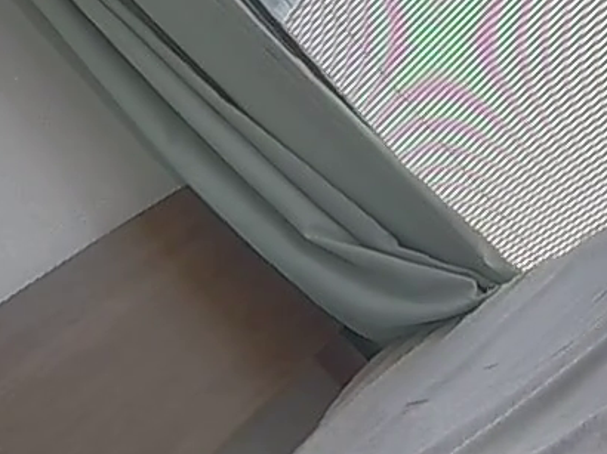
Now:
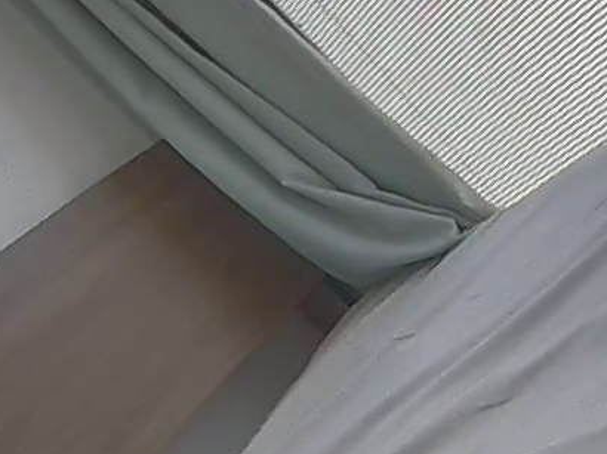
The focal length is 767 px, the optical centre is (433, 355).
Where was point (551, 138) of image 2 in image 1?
[576, 199]
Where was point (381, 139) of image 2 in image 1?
[405, 197]
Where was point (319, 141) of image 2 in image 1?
[343, 195]
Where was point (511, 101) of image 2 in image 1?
[537, 164]
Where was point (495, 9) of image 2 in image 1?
[524, 72]
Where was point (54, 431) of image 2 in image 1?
out of view
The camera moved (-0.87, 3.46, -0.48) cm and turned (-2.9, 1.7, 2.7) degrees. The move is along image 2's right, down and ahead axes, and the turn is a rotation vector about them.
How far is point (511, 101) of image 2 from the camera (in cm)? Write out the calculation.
In image 1: (537, 164)
Lens distortion: too large to triangulate
Depth ~ 115.0 cm
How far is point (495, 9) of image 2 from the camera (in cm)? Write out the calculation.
In image 1: (524, 72)
Lens distortion: too large to triangulate
Depth ~ 107.2 cm
